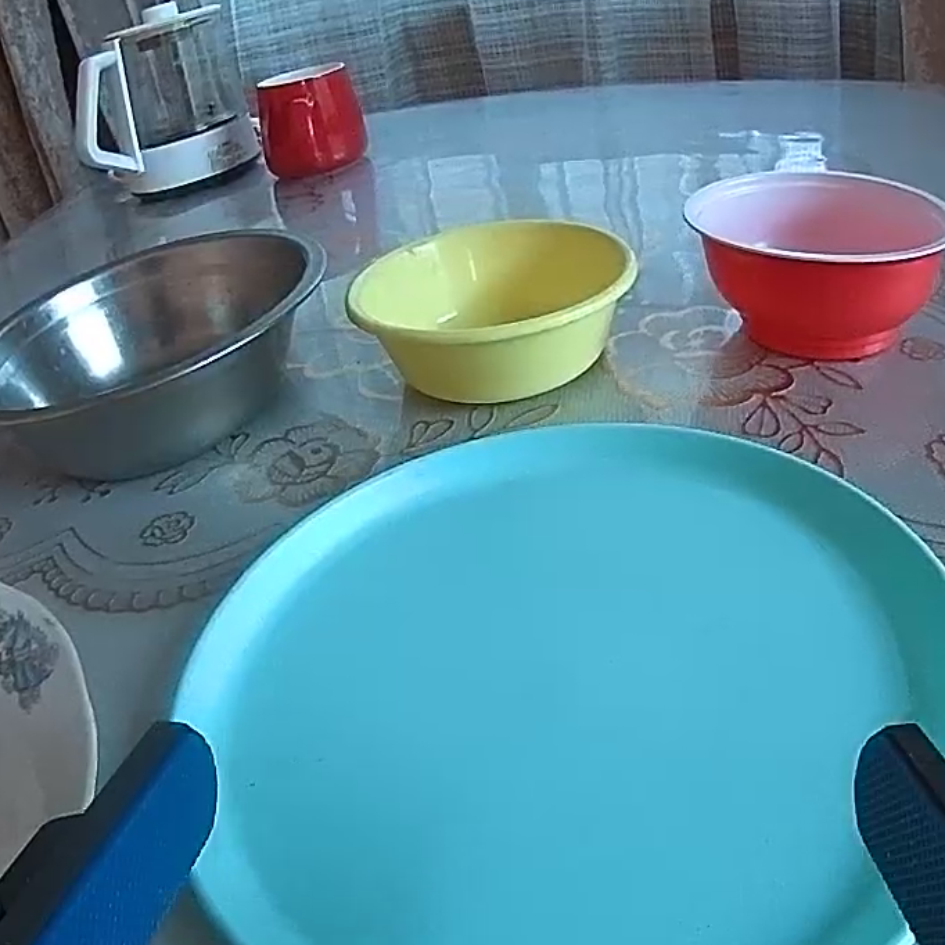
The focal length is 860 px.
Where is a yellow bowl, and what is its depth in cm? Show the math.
Location: (532, 333)
Edge pixels: (370, 333), (627, 290)
Size in the image = sqrt((627 - 370)**2 + (333 - 290)**2) = 261 px
Actual size ~ 9.5 cm
Depth = focal length * actual size / size in the image = 860 * 9.5 / 261 = 31.3 cm
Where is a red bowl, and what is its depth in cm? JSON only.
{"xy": [825, 263], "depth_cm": 28.4}
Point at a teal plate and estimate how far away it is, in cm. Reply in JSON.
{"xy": [539, 714], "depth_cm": 20.8}
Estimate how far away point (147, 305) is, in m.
0.39
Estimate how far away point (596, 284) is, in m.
0.35
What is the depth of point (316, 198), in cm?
61.8
